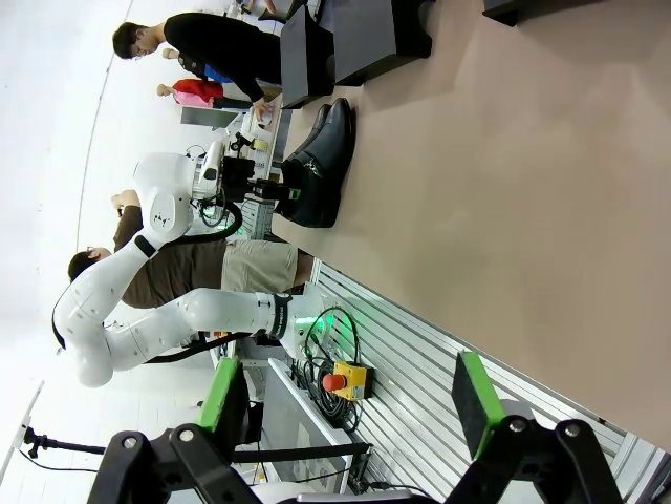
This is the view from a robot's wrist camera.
Could you check which is nearer to the camera, pixel [90, 60] or pixel [370, 97]?
Pixel [370, 97].

What depth would a depth sensor at the camera report for pixel [306, 240]? Answer in metres.
Approximately 0.90 metres.

camera distance: pixel [279, 452] less than pixel [110, 165]?
Yes.

Which sits closer to the camera, pixel [83, 207] or pixel [44, 421], in this frame?
Pixel [44, 421].

Calculate the distance from pixel [370, 97] to pixel [83, 207]. Answer in metres.
Approximately 4.91 metres.

how far is it pixel [279, 452] to pixel [44, 421]
Answer in metres.
Approximately 2.86 metres.

